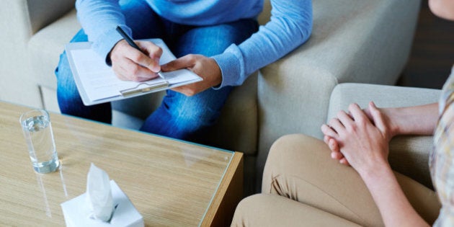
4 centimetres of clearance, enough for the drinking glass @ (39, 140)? Nope.
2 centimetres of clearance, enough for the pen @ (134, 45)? Yep.
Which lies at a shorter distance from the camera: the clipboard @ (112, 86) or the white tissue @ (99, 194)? The white tissue.
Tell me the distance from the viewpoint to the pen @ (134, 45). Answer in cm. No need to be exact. Approximately 149 centimetres.
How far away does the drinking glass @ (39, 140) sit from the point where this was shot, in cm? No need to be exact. Approximately 138 centimetres.
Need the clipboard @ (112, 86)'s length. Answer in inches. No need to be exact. Approximately 10 inches.
